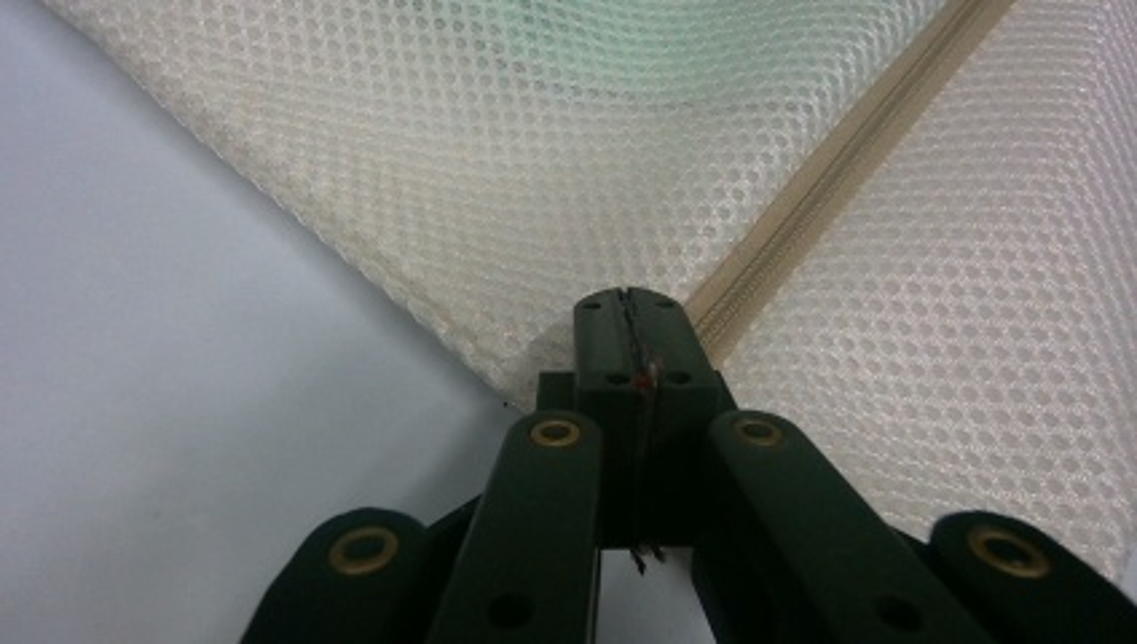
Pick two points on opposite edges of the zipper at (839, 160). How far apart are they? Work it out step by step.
Real size ≈ 1.3 cm
Edge pixels: (821, 145), (862, 179)
Size in pixels = √((862 - 821)² + (179 - 145)²) = 53 px
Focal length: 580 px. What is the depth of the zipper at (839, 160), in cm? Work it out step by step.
Depth = focal length × real size / size in pixels = 580 × 1.3 / 53 = 14.2 cm
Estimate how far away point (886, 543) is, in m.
0.055
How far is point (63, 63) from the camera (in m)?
0.135
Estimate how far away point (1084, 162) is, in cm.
14.0
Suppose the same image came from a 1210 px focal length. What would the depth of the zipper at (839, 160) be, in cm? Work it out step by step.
Depth = focal length × real size / size in pixels = 1210 × 1.3 / 53 = 29.7 cm
